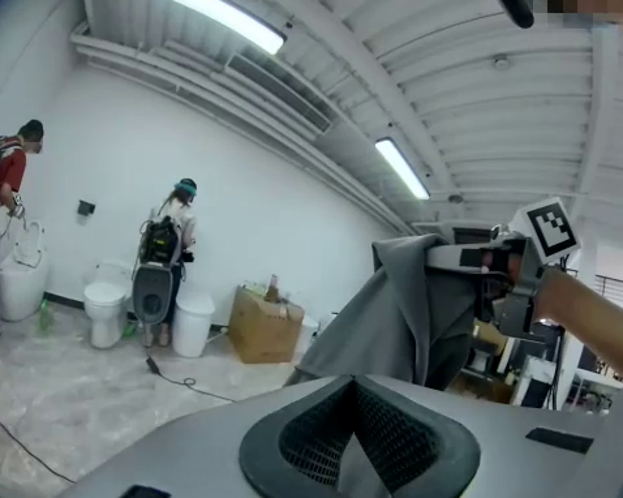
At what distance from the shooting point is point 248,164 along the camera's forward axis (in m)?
2.482

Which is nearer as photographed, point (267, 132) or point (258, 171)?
point (267, 132)

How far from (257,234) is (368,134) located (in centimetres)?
186.3

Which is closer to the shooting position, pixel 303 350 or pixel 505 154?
pixel 505 154

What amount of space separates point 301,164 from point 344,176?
0.626m

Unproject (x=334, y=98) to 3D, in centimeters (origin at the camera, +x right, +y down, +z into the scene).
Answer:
(18.0, -162.5, 191.0)

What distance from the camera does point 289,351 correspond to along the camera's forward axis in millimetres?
2024

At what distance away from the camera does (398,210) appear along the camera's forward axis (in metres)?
3.725

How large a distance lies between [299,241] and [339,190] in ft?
3.471

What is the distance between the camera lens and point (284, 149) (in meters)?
2.643

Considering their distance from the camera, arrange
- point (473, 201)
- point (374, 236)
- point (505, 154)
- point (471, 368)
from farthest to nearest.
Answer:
point (374, 236) → point (473, 201) → point (471, 368) → point (505, 154)

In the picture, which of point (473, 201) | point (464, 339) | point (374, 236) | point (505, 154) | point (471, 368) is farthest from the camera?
point (374, 236)

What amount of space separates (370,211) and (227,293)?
2749 mm

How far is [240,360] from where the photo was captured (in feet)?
5.926

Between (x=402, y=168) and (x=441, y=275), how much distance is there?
90.80 inches

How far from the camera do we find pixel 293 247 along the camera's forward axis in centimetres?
290.9

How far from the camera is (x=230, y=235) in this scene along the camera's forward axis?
95.33 inches

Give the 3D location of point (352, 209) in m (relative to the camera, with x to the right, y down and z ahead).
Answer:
(0.720, -0.727, 3.506)

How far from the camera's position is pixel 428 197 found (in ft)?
7.873

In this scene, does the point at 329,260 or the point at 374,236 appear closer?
the point at 329,260

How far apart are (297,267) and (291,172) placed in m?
1.373

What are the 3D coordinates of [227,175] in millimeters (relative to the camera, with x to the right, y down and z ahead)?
(-1023, -897, 2356)

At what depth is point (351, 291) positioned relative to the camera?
361.1 cm
